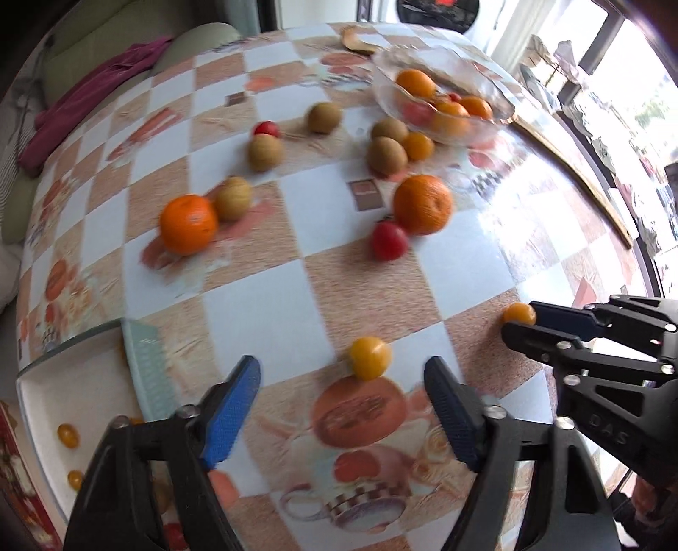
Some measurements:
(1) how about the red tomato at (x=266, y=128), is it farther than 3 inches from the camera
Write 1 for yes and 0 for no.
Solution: 1
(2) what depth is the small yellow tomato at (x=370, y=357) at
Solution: approx. 4.9 inches
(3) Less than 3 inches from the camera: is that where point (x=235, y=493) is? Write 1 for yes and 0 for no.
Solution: 0
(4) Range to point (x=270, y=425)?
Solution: approx. 5.0 inches
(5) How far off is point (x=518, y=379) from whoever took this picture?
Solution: approx. 5.4 inches
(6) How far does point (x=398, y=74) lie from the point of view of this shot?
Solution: approx. 6.8 inches
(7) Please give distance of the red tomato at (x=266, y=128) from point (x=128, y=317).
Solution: approx. 6.6 inches
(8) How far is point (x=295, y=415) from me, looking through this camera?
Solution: approx. 5.1 inches
